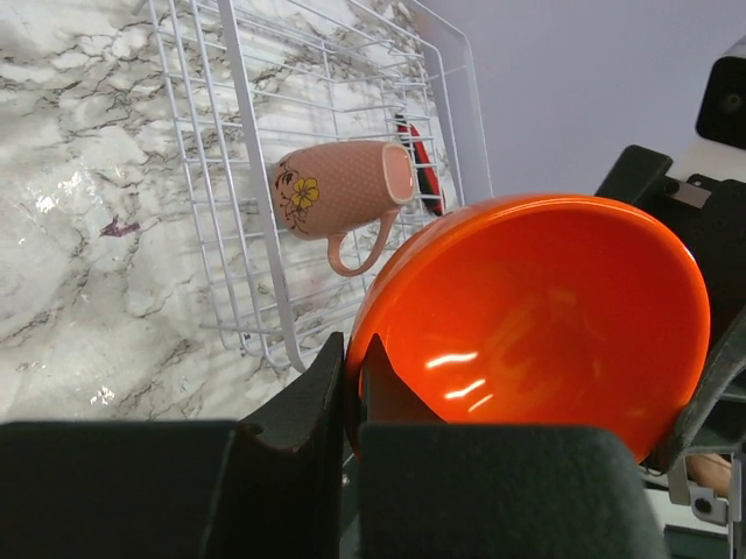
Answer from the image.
1. Which way should the orange bowl near x=529, y=309 slide to reach the farther side edge of the photo, right or left?
Left
2. Suppose the planner flips the frame vertically. Which side, right or left, holds the orange bowl near x=529, y=309?
Right
